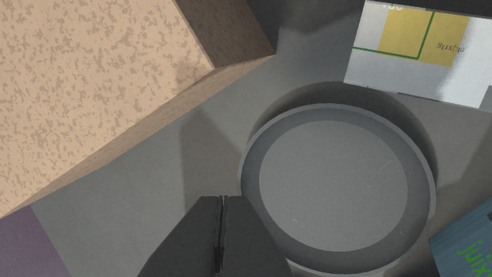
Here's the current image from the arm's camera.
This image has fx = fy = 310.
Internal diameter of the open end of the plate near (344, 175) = 13 cm
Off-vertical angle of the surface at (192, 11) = 0 degrees
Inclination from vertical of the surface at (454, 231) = 0 degrees
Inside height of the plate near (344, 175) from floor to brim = 1 cm
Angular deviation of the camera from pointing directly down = 26 degrees
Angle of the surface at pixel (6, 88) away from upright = 90 degrees
